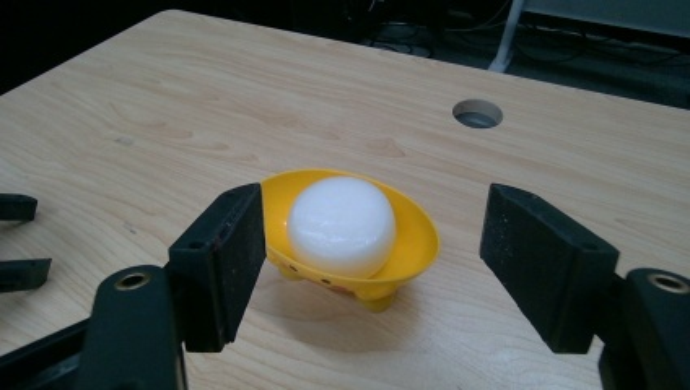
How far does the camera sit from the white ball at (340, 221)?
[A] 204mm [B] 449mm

[A] 204mm

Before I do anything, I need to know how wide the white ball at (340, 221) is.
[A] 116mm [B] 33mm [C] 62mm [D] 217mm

[C] 62mm

